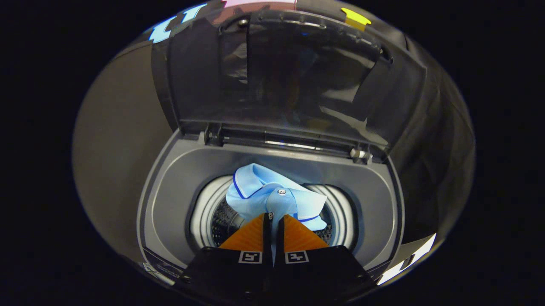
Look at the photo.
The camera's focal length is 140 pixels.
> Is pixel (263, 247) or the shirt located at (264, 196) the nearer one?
Pixel (263, 247).
